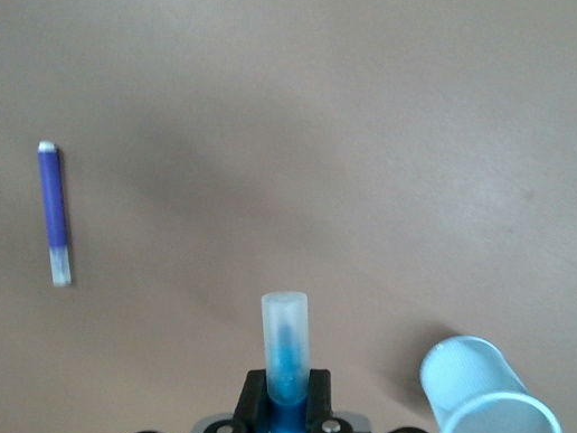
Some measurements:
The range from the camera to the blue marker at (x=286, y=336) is 5.6 inches.
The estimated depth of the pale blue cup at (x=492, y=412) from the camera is 15.1 inches.
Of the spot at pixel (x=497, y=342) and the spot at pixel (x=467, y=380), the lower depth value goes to the spot at pixel (x=467, y=380).
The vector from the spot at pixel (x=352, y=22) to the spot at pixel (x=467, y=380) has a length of 12.1 inches.
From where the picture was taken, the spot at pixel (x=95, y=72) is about 15.6 inches away.
